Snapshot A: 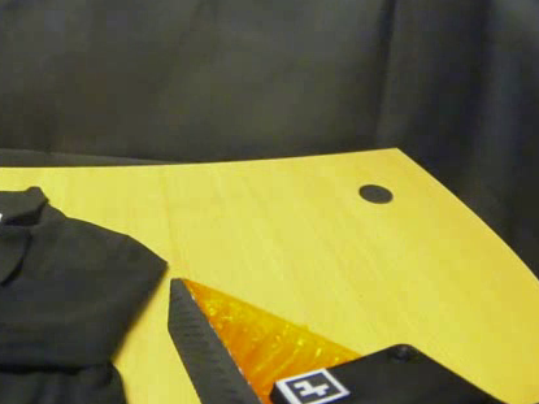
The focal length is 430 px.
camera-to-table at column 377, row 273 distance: 469 mm.
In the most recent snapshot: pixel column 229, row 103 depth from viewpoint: 738 mm.
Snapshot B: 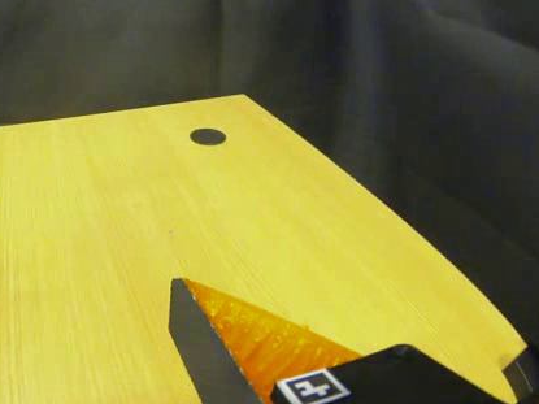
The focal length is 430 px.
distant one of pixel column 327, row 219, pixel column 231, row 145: Pixel column 231, row 145.
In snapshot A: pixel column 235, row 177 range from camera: 627 mm.
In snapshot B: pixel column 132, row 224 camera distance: 420 mm.
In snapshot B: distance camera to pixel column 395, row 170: 907 mm.
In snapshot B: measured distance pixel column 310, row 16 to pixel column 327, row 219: 560 mm.
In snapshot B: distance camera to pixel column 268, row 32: 805 mm.
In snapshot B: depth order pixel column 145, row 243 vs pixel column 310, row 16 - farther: Pixel column 310, row 16.
